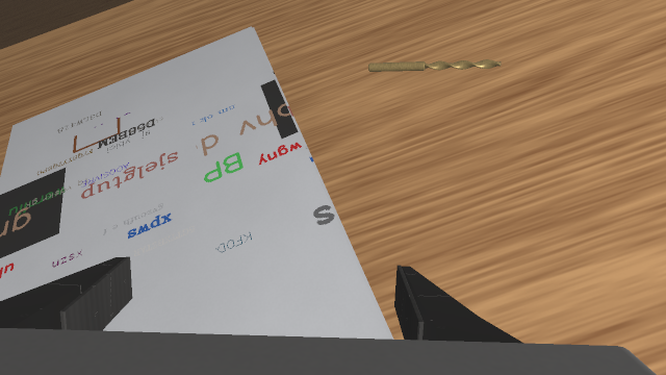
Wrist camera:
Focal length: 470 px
lens-to-surface at column 354, row 245 distance:
186 mm
d_depth(the book near column 186, row 203, the surface at column 193, row 319):
33 mm
the surface at column 649, row 159 camera depth:
177 mm
3D distance between the surface at column 636, row 109 and the surface at column 543, row 234:
74 mm
distance camera to the surface at column 516, row 192:
183 mm
the surface at column 516, row 192 ↔ the book near column 186, row 203 distance:
128 mm
sensor-to-surface at column 543, row 234 distance:
169 mm
